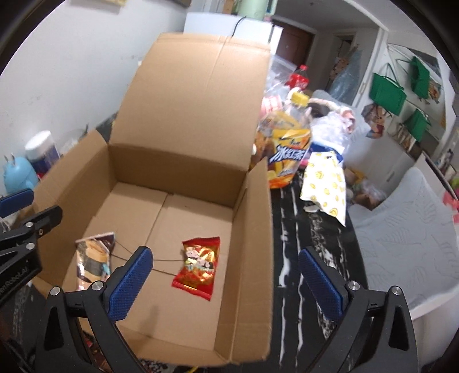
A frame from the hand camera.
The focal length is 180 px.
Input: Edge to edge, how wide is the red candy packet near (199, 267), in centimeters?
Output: About 4.1 cm, judging by the image.
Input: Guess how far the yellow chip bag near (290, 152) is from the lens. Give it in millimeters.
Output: That's 292 mm.
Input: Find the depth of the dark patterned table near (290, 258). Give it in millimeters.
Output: Its depth is about 264 mm.
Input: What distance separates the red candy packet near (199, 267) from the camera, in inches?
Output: About 8.0 in from the camera.
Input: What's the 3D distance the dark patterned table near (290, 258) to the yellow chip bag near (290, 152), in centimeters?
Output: approx 18.2 cm
